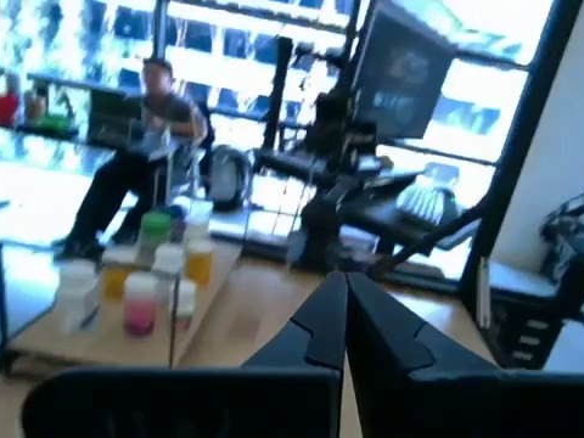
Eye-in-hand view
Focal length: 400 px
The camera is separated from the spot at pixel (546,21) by 0.701 m.
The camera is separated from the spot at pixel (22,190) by 2.544 m.
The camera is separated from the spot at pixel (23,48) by 2.539 m.
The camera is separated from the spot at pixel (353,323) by 0.086 m.
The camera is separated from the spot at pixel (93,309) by 0.525 m.
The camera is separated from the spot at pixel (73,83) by 2.463 m.
